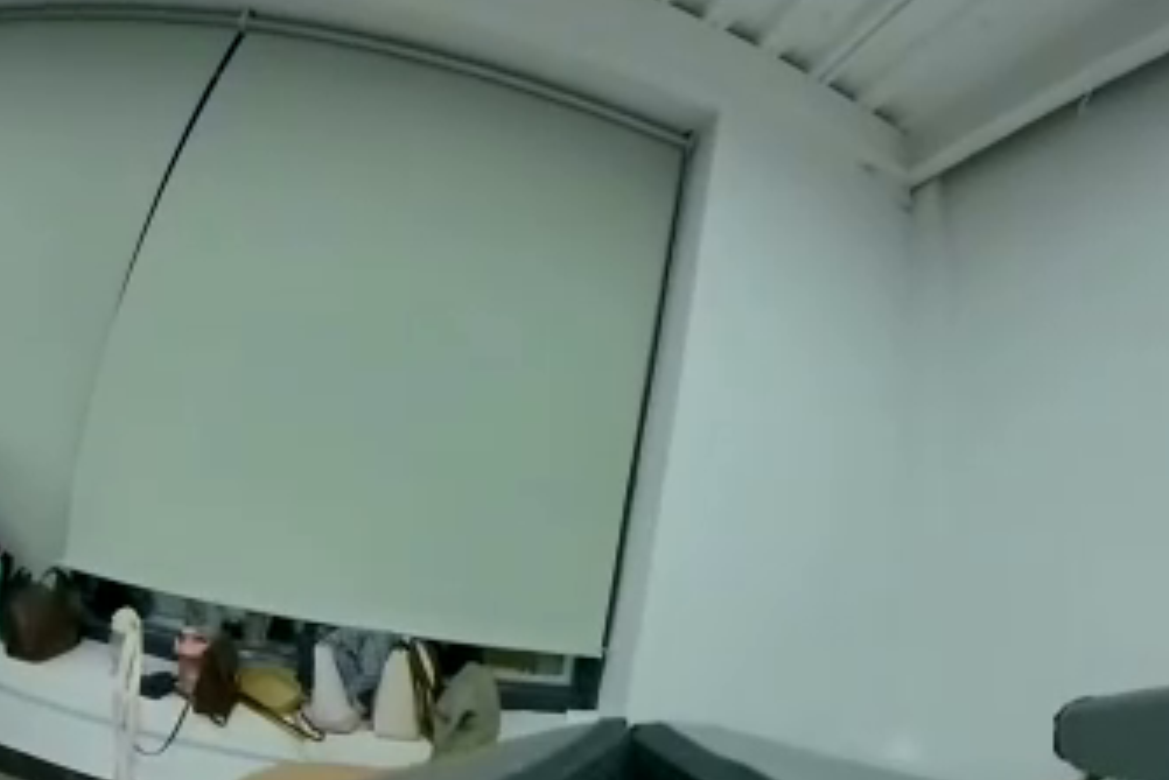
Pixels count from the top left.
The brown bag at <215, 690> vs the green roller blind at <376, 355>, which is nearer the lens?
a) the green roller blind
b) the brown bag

b

